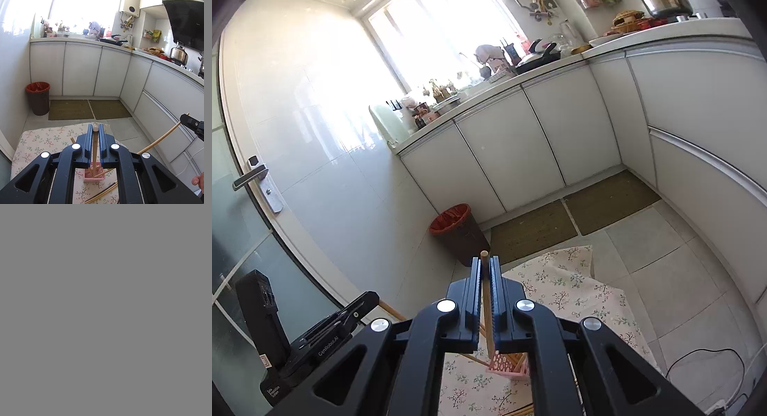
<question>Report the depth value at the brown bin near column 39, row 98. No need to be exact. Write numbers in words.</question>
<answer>eight hundred eight millimetres</answer>
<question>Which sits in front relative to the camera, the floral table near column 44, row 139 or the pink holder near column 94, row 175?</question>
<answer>the pink holder</answer>
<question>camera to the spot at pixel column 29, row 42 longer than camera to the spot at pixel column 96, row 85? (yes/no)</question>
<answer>no</answer>
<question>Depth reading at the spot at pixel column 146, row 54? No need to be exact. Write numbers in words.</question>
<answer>eight hundred eighty-six millimetres</answer>
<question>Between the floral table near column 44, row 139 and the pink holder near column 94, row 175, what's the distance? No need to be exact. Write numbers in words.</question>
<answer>three hundred thirty-two millimetres</answer>
